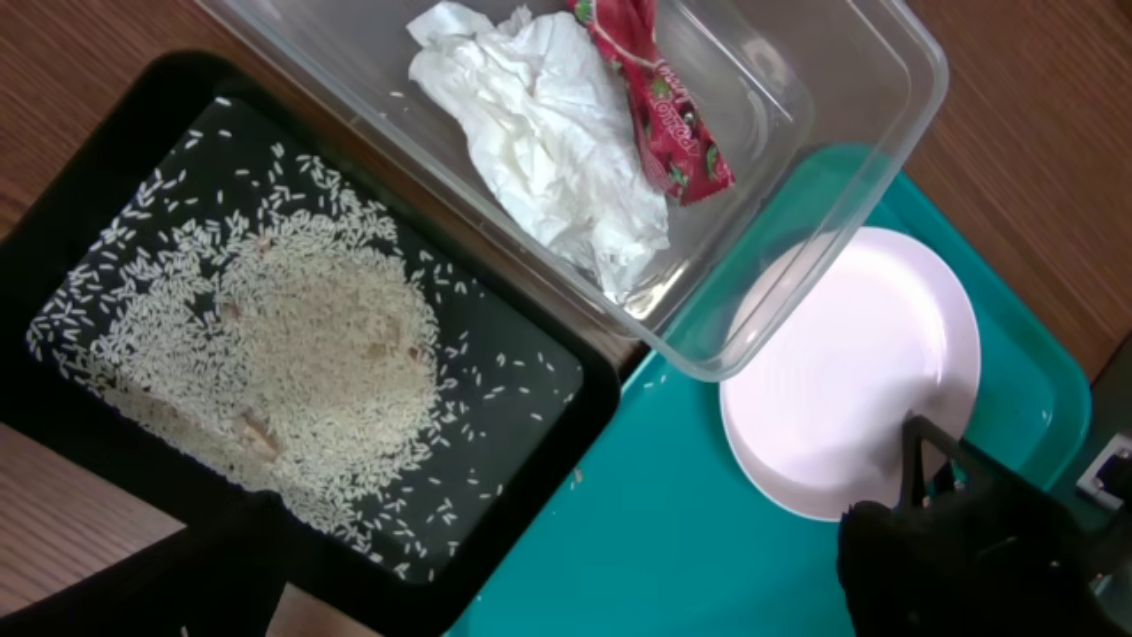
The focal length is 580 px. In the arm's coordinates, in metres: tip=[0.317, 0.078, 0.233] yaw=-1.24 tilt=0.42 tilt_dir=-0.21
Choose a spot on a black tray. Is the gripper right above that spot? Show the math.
Black tray: at (48, 407)
Going straight down, the gripper lands at: (473, 338)
Gap right in the picture ≈ -0.211 m
Gap up in the picture ≈ -0.030 m
Picture right, in the arm's axes = (cos(yaw), sin(yaw)) = (cos(-1.24), sin(-1.24)) = (0.325, -0.946)
Picture up, in the arm's axes = (-sin(yaw), cos(yaw)) = (0.946, 0.325)
Move = gap right × picture right + gap up × picture up = -0.211 × (0.325, -0.946) + (-0.030) × (0.946, 0.325) = (-0.097, 0.190) m
Goal = tip + move = (0.317, 0.078) + (-0.097, 0.190) = (0.220, 0.268) m
Length of the move = √((-0.097)² + 0.190²) = 0.213 m
Lined up (within 0.02 m)? 0.213 ≥ 0.02, so no
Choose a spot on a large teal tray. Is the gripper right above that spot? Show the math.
Large teal tray: at (658, 554)
Going straight down, the gripper lands at: (473, 338)
Gap right in the picture ≈ 0.115 m
Gap up in the picture ≈ -0.142 m
Picture right, in the arm's axes = (cos(yaw), sin(yaw)) = (cos(-1.24), sin(-1.24)) = (0.325, -0.946)
Picture up, in the arm's axes = (-sin(yaw), cos(yaw)) = (0.946, 0.325)
Move = gap right × picture right + gap up × picture up = 0.115 × (0.325, -0.946) + (-0.142) × (0.946, 0.325) = (-0.097, -0.155) m
Goal = tip + move = (0.317, 0.078) + (-0.097, -0.155) = (0.220, -0.077) m
Length of the move = √((-0.097)² + (-0.155)²) = 0.183 m
Lined up (within 0.02 m)? 0.183 ≥ 0.02, so no
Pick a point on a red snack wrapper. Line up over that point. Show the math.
Red snack wrapper: at (681, 160)
Going straight down, the gripper lands at: (473, 338)
Gap right in the picture ≈ 0.101 m
Gap up in the picture ≈ 0.095 m
Picture right, in the arm's axes = (cos(yaw), sin(yaw)) = (cos(-1.24), sin(-1.24)) = (0.325, -0.946)
Picture up, in the arm's axes = (-sin(yaw), cos(yaw)) = (0.946, 0.325)
Move = gap right × picture right + gap up × picture up = 0.101 × (0.325, -0.946) + 0.095 × (0.946, 0.325) = (0.123, -0.065) m
Goal = tip + move = (0.317, 0.078) + (0.123, -0.065) = (0.440, 0.013) m
Length of the move = √(0.123² + (-0.065)²) = 0.139 m
Already lined up (within 0.02 m)? 0.139 ≥ 0.02, so no
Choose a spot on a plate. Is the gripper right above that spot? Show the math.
Plate: at (871, 360)
Going straight down, the gripper lands at: (473, 338)
Gap right in the picture ≈ 0.259 m
Gap up in the picture ≈ -0.019 m
Picture right, in the arm's axes = (cos(yaw), sin(yaw)) = (cos(-1.24), sin(-1.24)) = (0.325, -0.946)
Picture up, in the arm's axes = (-sin(yaw), cos(yaw)) = (0.946, 0.325)
Move = gap right × picture right + gap up × picture up = 0.259 × (0.325, -0.946) + (-0.019) × (0.946, 0.325) = (0.066, -0.251) m
Goal = tip + move = (0.317, 0.078) + (0.066, -0.251) = (0.383, -0.173) m
Length of the move = √(0.066² + (-0.251)²) = 0.260 m
Lined up (within 0.02 m)? 0.260 ≥ 0.02, so no
